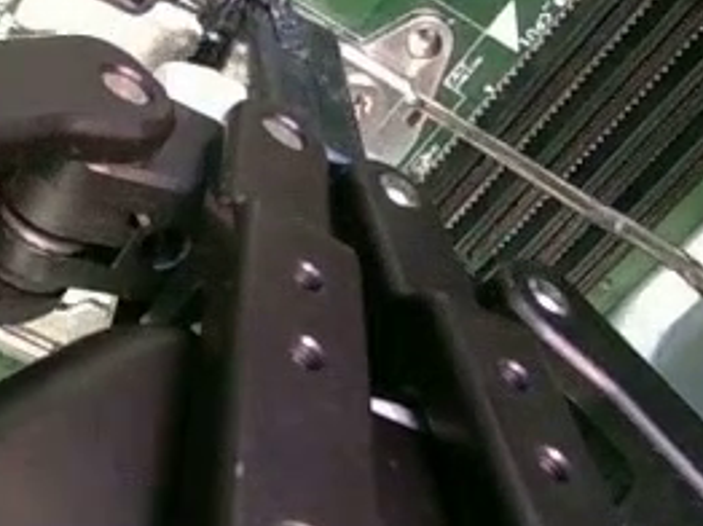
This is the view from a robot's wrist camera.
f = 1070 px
Of the spot at column 336, row 87 and the spot at column 288, row 170, the one in front from the camera's view is the spot at column 288, row 170.
The camera depth at the spot at column 637, row 446 is 5 in.
The estimated depth of the spot at column 44, row 12 from the camera is 6 in.
